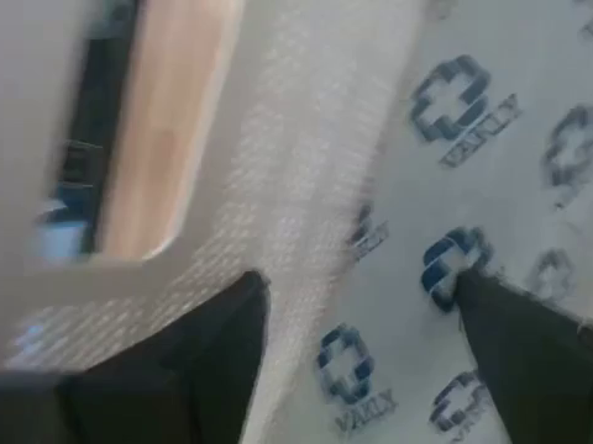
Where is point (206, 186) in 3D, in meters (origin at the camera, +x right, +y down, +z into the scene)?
(-0.020, -0.008, 0.090)

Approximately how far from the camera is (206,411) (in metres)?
0.06

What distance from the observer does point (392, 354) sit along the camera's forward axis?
0.11 metres

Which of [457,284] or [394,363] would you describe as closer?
[457,284]

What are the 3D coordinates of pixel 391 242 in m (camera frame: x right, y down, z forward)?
(0.027, 0.006, 0.113)

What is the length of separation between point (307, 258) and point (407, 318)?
1.27 inches

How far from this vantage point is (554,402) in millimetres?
60

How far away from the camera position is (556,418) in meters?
0.06

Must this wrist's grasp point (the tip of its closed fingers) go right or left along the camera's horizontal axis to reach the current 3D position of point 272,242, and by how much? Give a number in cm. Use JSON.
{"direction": "left", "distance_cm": 2.3}

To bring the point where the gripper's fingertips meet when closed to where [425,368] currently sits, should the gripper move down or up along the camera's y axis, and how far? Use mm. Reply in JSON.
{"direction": "down", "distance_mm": 22}

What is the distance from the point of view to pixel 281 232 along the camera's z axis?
0.10 metres

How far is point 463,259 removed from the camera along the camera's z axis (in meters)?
0.11

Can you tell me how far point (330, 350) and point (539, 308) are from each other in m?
0.06

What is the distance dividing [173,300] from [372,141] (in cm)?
6.7

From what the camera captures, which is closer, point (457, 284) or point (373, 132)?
point (457, 284)

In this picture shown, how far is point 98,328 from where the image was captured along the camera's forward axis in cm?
8.4

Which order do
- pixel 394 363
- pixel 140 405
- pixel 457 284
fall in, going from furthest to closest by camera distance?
pixel 394 363 > pixel 457 284 > pixel 140 405

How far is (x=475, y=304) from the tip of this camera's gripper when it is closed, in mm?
33

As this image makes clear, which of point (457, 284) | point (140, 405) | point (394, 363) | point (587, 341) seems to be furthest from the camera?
point (394, 363)

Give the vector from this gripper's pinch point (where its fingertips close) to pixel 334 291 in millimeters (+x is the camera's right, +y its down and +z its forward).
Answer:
(-5, 2, 12)

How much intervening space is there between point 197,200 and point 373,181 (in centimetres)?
5.2

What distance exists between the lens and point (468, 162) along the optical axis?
10.7cm

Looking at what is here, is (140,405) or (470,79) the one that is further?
(470,79)

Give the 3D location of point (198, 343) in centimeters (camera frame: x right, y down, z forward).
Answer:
(-1.6, 1.9, 6.5)

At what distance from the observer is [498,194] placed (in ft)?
0.35

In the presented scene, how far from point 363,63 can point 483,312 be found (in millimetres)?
67
